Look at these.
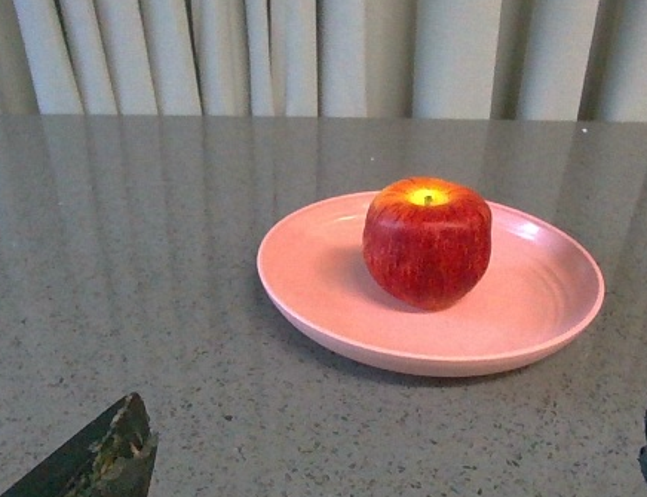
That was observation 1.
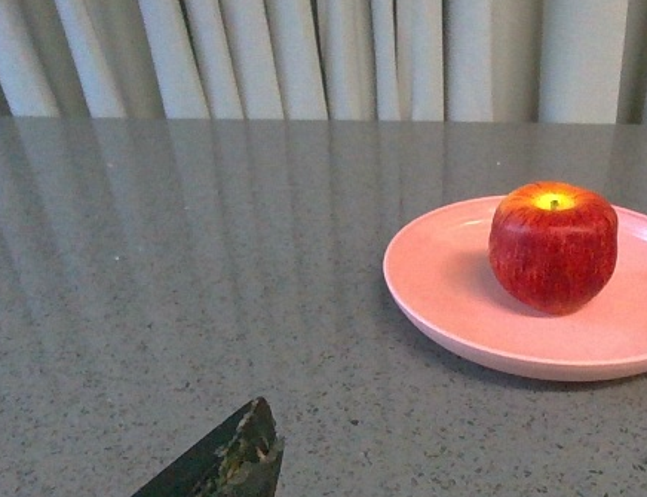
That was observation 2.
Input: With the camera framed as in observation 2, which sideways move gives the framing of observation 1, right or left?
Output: right
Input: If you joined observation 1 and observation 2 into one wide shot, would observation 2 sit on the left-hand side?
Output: yes
